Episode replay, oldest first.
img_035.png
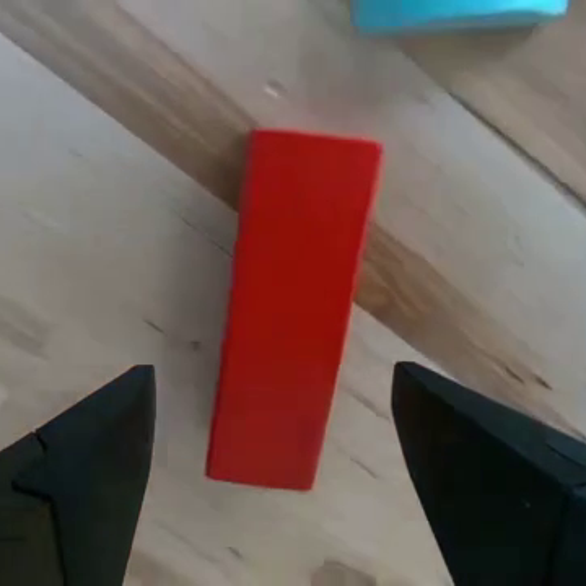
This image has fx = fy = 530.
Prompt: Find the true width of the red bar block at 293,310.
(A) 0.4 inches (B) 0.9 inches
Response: (B)

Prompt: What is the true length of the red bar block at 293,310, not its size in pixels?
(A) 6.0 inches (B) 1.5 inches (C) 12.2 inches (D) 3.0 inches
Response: (D)

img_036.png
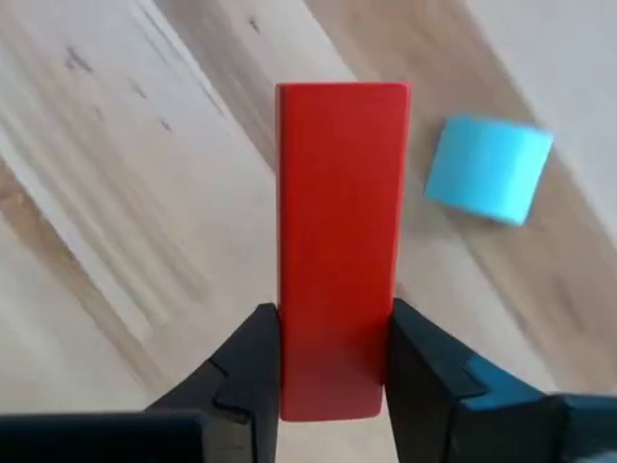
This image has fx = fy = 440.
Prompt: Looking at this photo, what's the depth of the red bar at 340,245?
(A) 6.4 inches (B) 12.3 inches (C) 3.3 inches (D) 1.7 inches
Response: (C)

